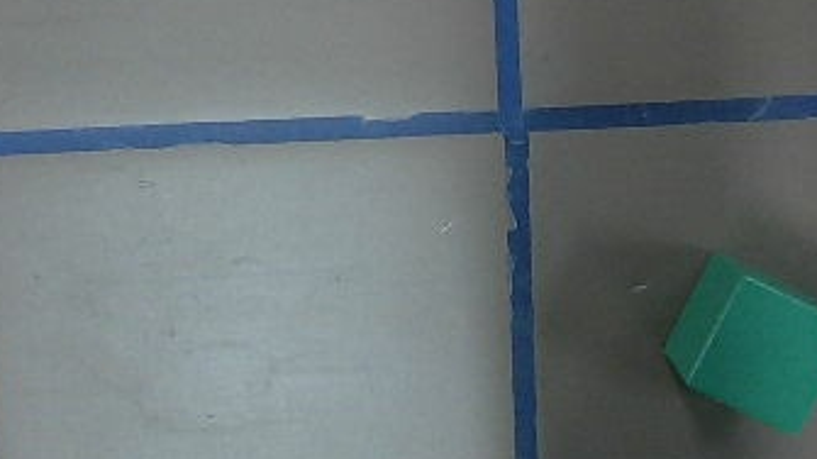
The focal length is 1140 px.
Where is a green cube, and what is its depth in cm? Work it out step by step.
Location: (749, 343)
Endpoints: (727, 403), (784, 290)
Span in the image = sqrt((784 - 727)^2 + (403 - 290)^2) = 127 px
True span ≈ 4.9 cm
Distance = focal length * true span / span in the image = 1140 * 4.9 / 127 = 44.0 cm
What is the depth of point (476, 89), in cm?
47.9
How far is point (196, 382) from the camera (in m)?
0.502
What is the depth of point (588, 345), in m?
0.496
